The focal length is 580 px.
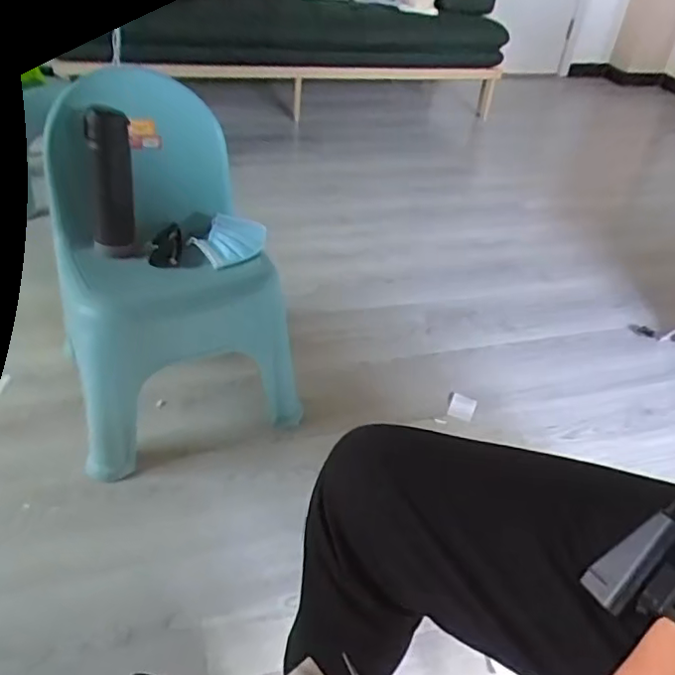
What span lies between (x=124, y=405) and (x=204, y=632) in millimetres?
366

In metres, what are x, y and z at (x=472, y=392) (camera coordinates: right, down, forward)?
(0.306, 0.125, 1.318)

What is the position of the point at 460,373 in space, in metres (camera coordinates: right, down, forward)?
(0.289, 0.085, 1.368)

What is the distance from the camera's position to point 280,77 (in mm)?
2363

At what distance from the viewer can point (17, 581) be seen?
0.84 metres

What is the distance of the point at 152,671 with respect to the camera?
76.5 cm

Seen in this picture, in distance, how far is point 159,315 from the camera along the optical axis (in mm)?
895

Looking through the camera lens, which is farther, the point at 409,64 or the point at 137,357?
the point at 409,64

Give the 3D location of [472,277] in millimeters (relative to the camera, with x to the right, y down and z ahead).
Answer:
(413, -183, 1766)

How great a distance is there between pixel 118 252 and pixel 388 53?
1853 millimetres

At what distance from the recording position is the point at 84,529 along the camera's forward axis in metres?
0.91

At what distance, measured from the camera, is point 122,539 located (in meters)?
0.89

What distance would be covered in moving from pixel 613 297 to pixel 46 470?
154.5 cm

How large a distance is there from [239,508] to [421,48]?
7.152ft

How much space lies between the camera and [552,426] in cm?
119.3

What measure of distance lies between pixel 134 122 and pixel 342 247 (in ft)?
3.01

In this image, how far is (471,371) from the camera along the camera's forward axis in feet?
4.53

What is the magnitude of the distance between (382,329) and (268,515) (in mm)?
614

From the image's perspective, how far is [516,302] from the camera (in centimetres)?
166.1

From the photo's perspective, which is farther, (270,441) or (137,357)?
(270,441)

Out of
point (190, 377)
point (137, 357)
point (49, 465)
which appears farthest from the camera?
point (190, 377)

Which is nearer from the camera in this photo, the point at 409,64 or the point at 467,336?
the point at 467,336

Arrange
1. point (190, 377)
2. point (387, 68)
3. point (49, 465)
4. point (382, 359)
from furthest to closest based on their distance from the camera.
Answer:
point (387, 68) > point (382, 359) > point (190, 377) > point (49, 465)
